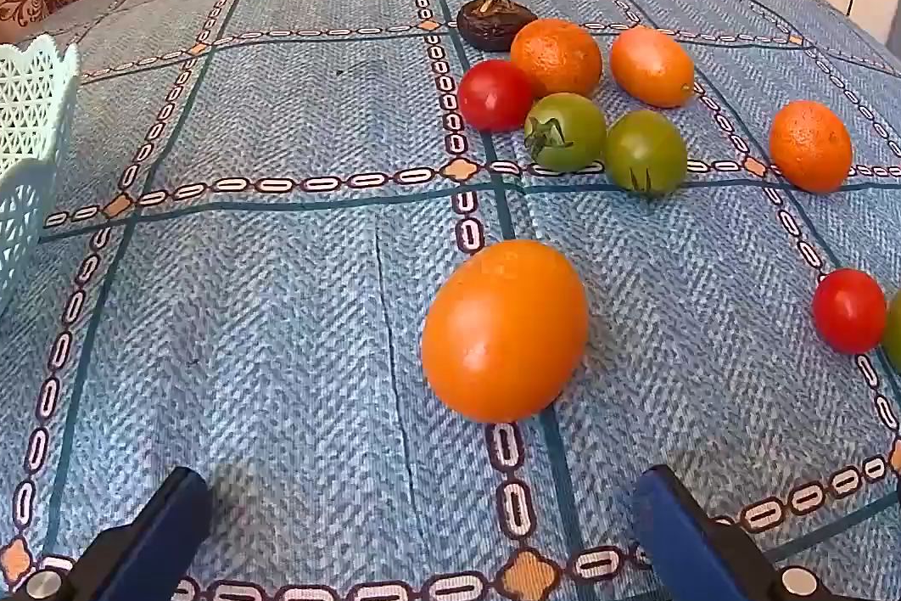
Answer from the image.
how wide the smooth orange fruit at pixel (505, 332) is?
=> About 3.3 centimetres across.
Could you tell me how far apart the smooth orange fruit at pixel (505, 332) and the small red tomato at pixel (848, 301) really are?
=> 11.2 centimetres or so.
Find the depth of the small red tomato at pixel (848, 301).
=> Approximately 11.6 centimetres.
